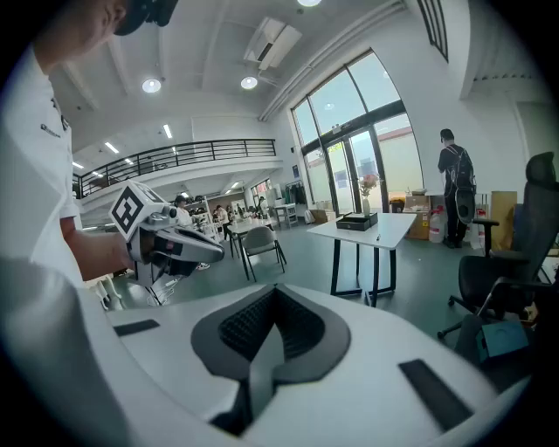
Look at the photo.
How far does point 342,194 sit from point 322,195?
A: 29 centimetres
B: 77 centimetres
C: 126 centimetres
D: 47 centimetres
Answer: B
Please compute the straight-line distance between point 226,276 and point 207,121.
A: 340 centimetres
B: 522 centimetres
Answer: B
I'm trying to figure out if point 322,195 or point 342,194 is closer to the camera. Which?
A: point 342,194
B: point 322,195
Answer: A
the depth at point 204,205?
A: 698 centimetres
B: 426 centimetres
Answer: B
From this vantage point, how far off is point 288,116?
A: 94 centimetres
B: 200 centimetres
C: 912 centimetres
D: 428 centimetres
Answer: D
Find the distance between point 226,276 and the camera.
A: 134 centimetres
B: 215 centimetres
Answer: B
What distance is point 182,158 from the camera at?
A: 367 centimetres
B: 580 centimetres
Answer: A
